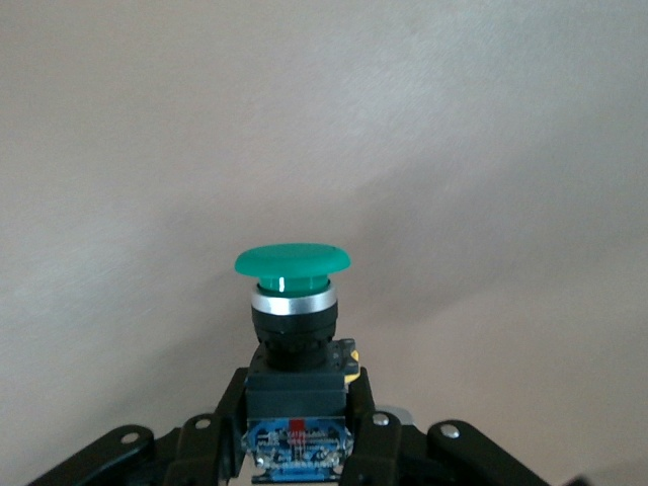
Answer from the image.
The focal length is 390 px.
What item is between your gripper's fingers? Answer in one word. Button
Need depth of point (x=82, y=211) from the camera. 21 centimeters
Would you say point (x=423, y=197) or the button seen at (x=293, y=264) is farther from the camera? point (x=423, y=197)
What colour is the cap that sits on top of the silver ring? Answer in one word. Green
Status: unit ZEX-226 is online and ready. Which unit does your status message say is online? The status message says unit ZEX-226 is online.
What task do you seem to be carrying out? I seem to be gripping or handling a push button with a green cap.
